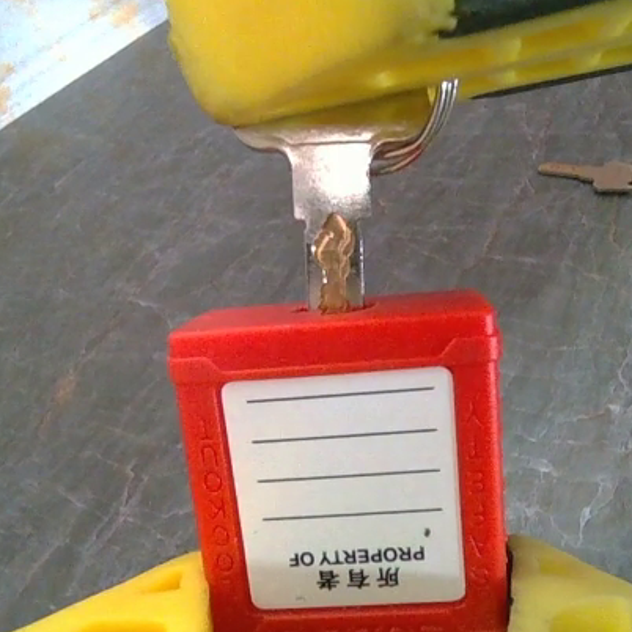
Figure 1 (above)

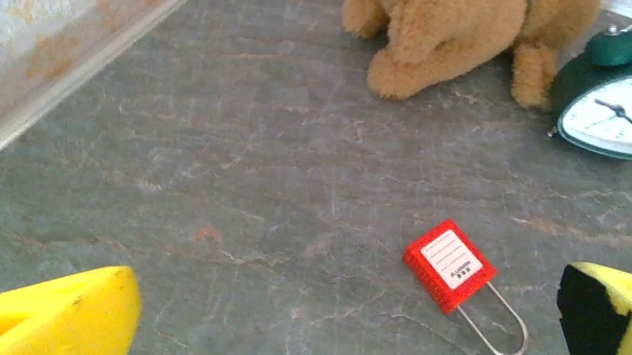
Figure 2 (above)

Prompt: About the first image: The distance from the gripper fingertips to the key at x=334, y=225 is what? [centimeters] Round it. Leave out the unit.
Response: 5

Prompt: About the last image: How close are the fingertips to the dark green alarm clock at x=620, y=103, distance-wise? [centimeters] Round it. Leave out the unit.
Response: 31

